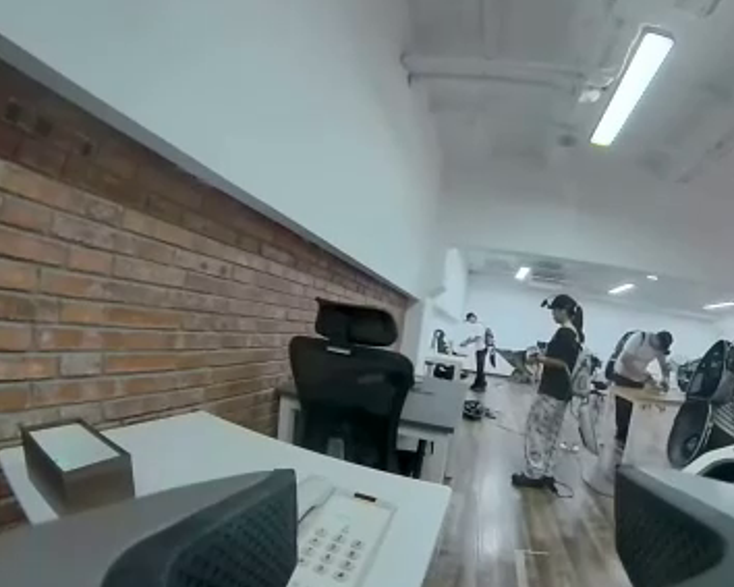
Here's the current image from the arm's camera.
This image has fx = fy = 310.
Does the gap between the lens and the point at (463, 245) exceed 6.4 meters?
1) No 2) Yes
1)
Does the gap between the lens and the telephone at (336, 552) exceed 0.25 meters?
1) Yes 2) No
1)
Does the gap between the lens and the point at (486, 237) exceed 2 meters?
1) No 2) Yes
2)
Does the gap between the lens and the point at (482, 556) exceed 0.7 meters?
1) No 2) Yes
2)
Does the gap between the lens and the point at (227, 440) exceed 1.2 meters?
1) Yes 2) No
2)
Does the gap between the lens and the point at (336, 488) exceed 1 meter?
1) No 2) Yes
1)
